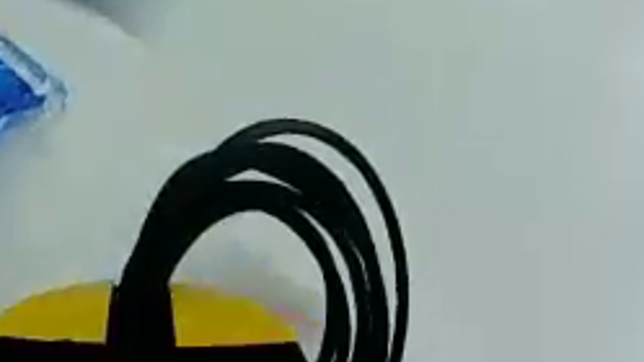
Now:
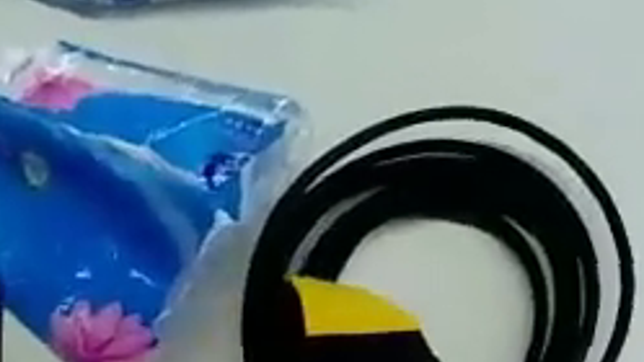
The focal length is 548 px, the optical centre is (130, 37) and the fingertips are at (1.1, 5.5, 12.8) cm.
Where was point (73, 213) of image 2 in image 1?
out of view
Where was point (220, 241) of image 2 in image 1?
out of view
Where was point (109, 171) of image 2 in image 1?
out of view
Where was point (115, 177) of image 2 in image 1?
out of view
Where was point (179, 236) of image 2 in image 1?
out of view
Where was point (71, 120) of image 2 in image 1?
out of view
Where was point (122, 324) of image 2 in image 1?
out of view
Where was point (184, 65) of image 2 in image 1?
[0, 23]
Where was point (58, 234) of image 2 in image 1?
out of view
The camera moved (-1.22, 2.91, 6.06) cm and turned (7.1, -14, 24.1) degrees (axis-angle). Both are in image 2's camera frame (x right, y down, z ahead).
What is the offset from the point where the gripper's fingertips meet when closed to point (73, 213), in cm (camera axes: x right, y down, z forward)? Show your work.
Match in image 1: out of view, so can't triangulate
Depth ~ 18.3 cm
Right of the camera ~ -2.0 cm
Down from the camera ~ 6.1 cm
Offset = (right, down, depth) - fingertips = (-2.0, 6.1, 18.3) - (1.1, 5.5, 12.8) = (-3.1, 0.6, 5.5) cm
Is that point where the fingertips would close? no
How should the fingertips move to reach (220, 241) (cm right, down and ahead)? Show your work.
Match in image 1: out of view, so can't triangulate
Depth ~ 16.3 cm
Right of the camera ~ 2.9 cm
Down from the camera ~ 6.4 cm
Offset = (right, down, depth) - fingertips = (2.9, 6.4, 16.3) - (1.1, 5.5, 12.8) = (1.8, 0.9, 3.5) cm
Is that point where the fingertips would close? no
